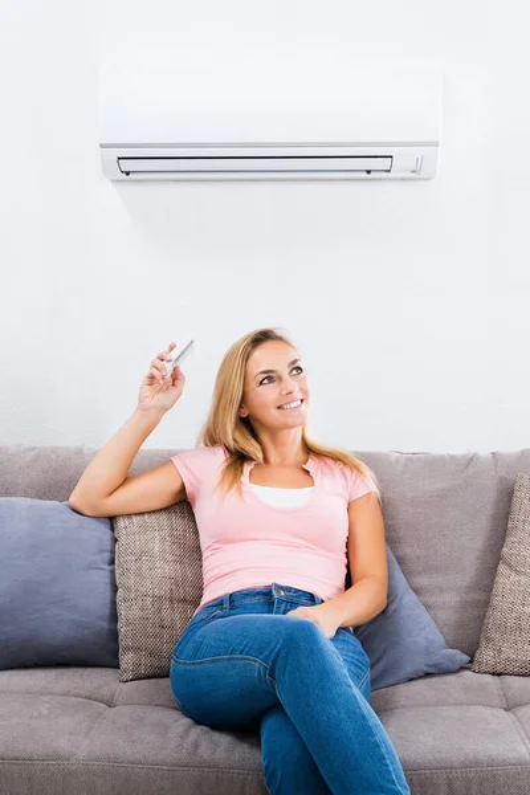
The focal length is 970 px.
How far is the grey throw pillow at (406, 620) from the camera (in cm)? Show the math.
Edges: (387, 549), (469, 662)
Actual span ≈ 31.1 cm
Span in pixels = √((469 − 387)² + (662 − 549)²) = 140 px
Depth = focal length × actual span ÷ span in pixels = 970 × 31.1 ÷ 140 = 215.5 cm
